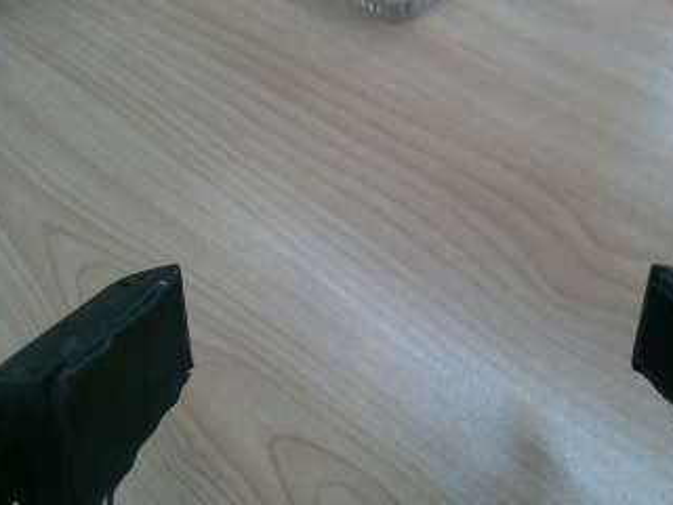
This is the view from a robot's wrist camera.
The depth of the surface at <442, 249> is 164 mm.
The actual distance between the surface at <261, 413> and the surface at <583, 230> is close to 128 mm.
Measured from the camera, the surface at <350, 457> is 132 mm away.
